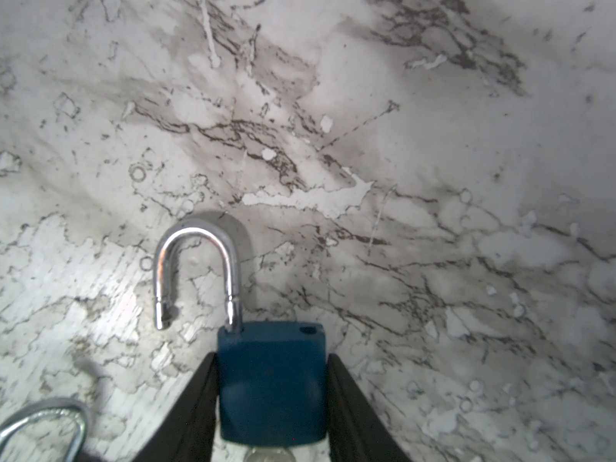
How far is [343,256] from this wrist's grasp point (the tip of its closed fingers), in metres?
0.047

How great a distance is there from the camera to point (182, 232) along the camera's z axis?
3.45 inches

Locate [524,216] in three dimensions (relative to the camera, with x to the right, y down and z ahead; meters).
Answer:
(0.082, -0.006, 0.111)

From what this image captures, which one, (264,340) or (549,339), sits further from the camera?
(549,339)

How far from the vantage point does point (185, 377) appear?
94 millimetres

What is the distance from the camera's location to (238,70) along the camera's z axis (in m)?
0.089

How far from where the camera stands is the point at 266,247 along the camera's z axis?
0.096 m

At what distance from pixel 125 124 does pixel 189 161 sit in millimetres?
26

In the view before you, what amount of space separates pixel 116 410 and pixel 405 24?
17.3 centimetres

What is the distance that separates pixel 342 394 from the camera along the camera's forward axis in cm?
7.8

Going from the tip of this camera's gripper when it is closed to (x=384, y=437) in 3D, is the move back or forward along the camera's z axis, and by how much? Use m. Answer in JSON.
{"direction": "back", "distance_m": 0.032}

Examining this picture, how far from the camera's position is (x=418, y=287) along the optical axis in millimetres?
106

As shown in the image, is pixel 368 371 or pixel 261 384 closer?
pixel 261 384

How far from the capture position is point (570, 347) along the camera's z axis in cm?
11.8

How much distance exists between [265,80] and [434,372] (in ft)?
0.403

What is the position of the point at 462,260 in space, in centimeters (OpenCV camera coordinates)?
(5.8, 1.0, 10.8)

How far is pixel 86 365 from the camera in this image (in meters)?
0.088

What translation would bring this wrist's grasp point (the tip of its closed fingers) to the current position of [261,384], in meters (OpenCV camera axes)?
(-0.002, 0.000, -0.010)

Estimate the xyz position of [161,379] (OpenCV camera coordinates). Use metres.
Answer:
(-0.056, 0.052, 0.093)

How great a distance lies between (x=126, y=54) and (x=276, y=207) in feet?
0.242

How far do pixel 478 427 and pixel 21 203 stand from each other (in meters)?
0.192

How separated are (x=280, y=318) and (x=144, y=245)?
57mm

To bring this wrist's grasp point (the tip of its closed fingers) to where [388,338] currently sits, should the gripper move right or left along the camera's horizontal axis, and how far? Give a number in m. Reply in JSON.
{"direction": "right", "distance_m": 0.044}

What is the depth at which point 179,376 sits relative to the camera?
9.4 cm

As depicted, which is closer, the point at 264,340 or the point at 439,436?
the point at 264,340
